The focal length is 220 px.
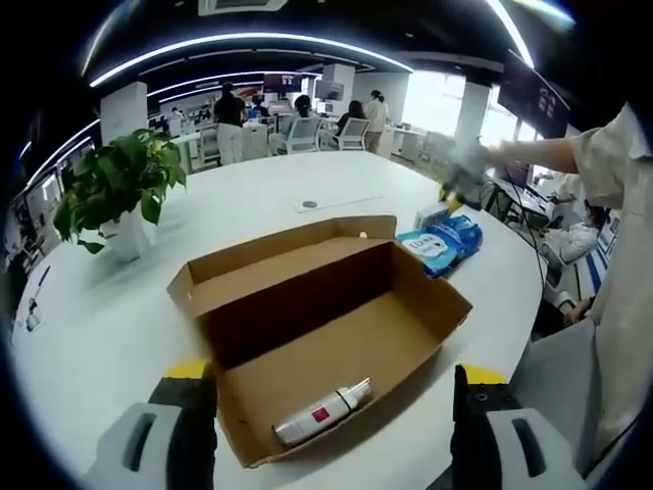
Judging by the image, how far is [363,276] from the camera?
30.8 centimetres

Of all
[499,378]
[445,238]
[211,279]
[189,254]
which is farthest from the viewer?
[445,238]

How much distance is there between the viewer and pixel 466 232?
1.453 feet

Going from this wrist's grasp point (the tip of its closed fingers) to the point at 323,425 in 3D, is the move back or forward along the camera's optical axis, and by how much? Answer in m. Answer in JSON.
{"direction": "forward", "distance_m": 0.046}

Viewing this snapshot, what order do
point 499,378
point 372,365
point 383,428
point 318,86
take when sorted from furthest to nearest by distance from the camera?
point 318,86 → point 372,365 → point 383,428 → point 499,378

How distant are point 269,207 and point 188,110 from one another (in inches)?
214.39

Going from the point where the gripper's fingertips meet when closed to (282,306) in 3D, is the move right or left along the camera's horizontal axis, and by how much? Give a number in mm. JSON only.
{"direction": "left", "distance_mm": 62}

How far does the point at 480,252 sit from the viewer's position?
482 millimetres

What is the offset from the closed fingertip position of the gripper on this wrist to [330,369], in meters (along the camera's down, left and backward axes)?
(0.077, 0.006, -0.120)

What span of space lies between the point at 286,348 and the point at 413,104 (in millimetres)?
5408

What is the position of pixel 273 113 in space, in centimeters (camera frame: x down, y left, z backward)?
(-214.2, 88.6, -239.3)

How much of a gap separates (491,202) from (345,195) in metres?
0.93

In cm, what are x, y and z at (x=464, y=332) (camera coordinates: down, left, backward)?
(11.0, -21.2, -29.9)

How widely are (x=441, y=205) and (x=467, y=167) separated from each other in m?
0.13

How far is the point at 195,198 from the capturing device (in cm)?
56.6

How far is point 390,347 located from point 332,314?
0.10 m

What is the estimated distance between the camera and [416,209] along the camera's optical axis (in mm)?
613

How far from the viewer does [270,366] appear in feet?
0.78

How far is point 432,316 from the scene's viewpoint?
28.4 cm

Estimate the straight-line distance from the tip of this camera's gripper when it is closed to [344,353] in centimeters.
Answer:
15.3

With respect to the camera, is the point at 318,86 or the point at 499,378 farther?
the point at 318,86

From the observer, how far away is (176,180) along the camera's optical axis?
1.235 ft

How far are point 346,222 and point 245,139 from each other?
105.17 inches

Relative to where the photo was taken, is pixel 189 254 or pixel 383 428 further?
pixel 189 254

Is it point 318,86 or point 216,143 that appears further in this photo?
point 318,86

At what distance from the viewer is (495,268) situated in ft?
1.44

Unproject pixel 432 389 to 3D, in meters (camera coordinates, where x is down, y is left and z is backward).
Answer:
(0.163, -0.126, -0.230)
